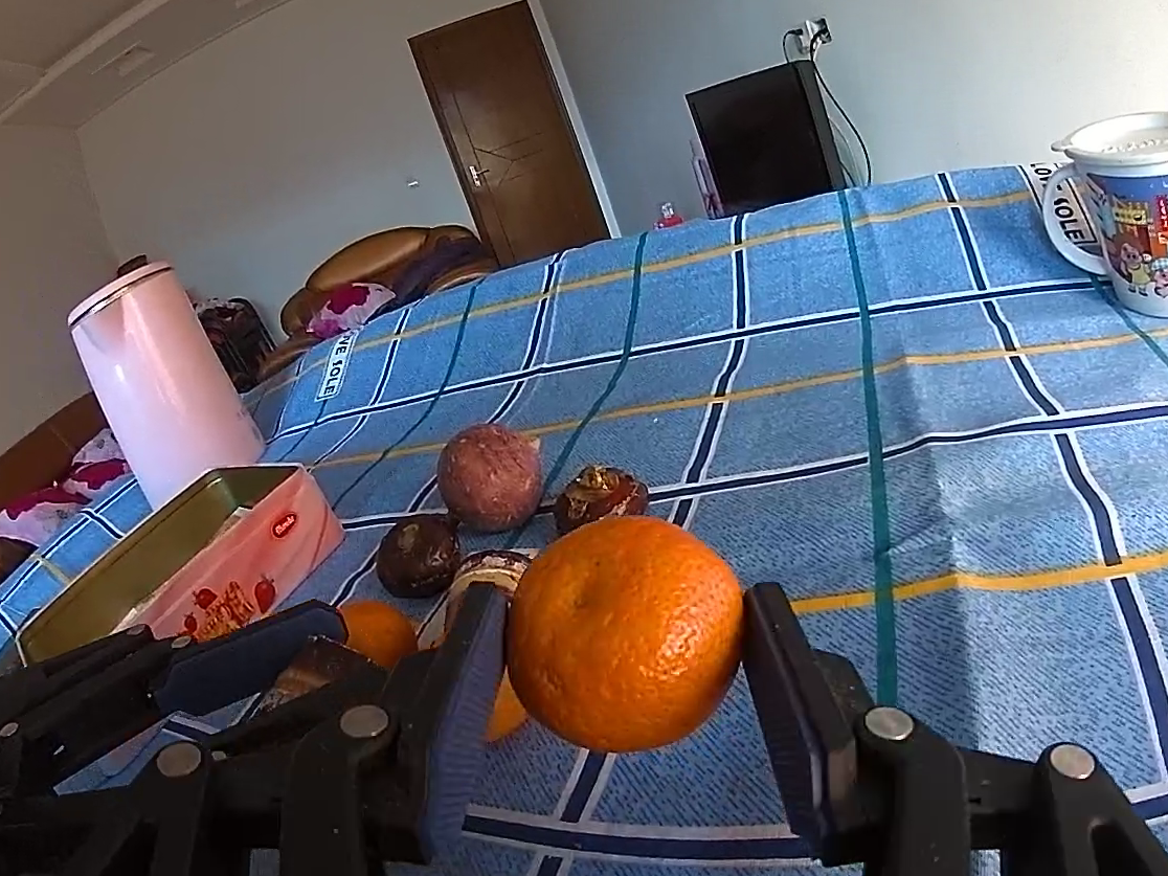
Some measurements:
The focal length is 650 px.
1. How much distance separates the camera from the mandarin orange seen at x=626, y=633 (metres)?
0.101 metres
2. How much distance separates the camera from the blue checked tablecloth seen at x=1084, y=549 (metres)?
0.158 metres
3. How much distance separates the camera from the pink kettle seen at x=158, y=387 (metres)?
0.455 metres
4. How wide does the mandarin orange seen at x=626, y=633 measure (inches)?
1.6 inches
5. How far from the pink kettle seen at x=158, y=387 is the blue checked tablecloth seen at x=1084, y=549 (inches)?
24.6 inches
